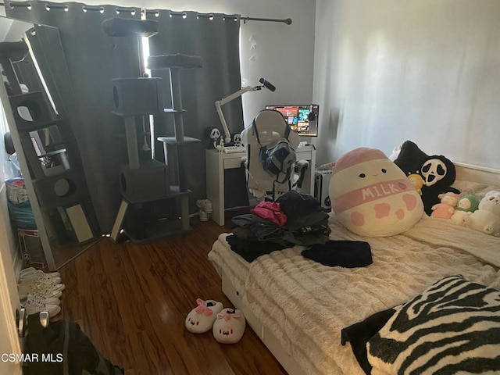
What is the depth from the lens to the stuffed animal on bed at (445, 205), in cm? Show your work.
Opposite edges: (449, 192), (440, 219)
Actual size across the line of sight: about 17.5 cm
Apparent size = sqrt((449 - 440)^2 + (219 - 192)^2) = 28 px
Focal length: about 380 px
Distance from the camera = focal length * actual size / apparent size = 380 * 17.5 / 28 = 237.5 cm
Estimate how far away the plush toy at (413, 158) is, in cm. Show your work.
Opposite edges: (399, 148), (420, 168)
Actual size across the line of sight: about 20.4 cm
Apparent size = sqrt((420 - 399)^2 + (168 - 148)^2) = 29 px
Distance from the camera = focal length * actual size / apparent size = 380 * 20.4 / 29 = 267.3 cm
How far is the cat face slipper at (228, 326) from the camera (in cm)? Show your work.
Opposite edges: (228, 307), (228, 344)
Actual size across the line of sight: about 18.6 cm
Apparent size = 344 - 307 = 37 px
Distance from the camera = focal length * actual size / apparent size = 380 * 18.6 / 37 = 191.0 cm
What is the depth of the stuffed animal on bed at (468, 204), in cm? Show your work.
Opposite edges: (457, 202), (479, 202)
Actual size across the line of sight: about 13.1 cm
Apparent size = 479 - 457 = 22 px
Distance from the camera = focal length * actual size / apparent size = 380 * 13.1 / 22 = 226.3 cm
